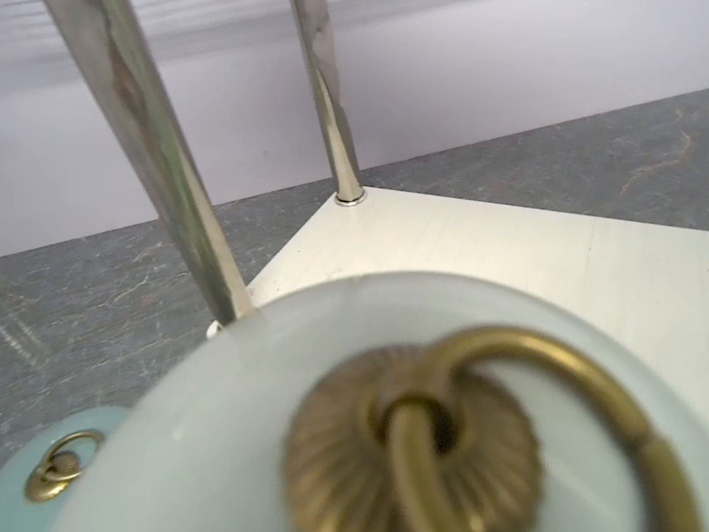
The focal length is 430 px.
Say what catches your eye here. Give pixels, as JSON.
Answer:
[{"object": "pale grey-white canister", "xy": [210, 512]}]

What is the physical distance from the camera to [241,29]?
19.84 inches

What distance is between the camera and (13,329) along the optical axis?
46.1 cm

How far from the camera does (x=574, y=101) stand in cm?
59.9

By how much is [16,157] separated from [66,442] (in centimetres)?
44.9

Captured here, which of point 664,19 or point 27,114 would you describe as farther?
point 664,19

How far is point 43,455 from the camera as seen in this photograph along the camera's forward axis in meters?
0.222

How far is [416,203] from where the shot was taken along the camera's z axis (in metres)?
0.379

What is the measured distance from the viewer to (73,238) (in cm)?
60.0

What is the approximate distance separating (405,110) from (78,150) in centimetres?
40.3

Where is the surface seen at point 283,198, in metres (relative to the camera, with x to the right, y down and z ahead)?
(-0.088, -0.082, 0.565)

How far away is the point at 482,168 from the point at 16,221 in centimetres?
58.6

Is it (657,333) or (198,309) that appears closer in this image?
(657,333)

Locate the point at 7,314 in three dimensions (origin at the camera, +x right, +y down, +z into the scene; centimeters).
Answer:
(-35.4, 4.6, 48.3)

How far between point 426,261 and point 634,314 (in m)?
0.140

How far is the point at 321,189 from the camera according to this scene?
56.3 centimetres

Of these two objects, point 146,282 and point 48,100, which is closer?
point 146,282

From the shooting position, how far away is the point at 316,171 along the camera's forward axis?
59.6cm
